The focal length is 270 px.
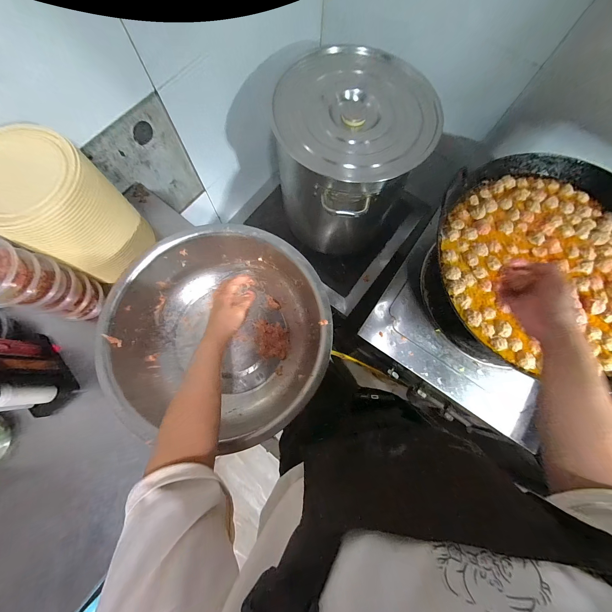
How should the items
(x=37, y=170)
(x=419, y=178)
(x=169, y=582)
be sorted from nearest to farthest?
1. (x=169, y=582)
2. (x=37, y=170)
3. (x=419, y=178)

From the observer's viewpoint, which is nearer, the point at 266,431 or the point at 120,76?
the point at 266,431

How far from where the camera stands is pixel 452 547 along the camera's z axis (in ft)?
0.628

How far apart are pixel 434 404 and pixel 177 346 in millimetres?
678

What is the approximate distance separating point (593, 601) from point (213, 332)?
16.82 inches

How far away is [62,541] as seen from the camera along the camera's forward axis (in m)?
0.471

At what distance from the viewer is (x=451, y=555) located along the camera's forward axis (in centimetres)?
18.7

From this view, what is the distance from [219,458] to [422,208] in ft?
4.084

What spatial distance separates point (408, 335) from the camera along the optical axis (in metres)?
0.653

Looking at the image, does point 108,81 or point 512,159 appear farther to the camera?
point 512,159

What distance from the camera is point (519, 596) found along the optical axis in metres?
0.169

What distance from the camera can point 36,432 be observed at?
48.4cm

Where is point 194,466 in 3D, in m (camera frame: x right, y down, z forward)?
(-0.121, 0.174, 0.289)

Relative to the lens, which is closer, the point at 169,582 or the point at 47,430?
the point at 169,582

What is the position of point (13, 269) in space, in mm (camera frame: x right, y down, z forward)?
(-402, -50, 366)

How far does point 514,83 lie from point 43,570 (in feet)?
4.555

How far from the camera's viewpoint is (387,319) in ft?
2.166

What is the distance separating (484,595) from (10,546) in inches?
28.21

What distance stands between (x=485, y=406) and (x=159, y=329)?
733 mm

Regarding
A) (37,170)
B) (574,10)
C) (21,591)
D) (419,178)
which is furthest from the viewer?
(419,178)

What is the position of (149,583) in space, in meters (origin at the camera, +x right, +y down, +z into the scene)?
(-0.109, 0.193, 0.185)

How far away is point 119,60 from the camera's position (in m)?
0.483

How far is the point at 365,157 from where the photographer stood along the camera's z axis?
2.211 feet
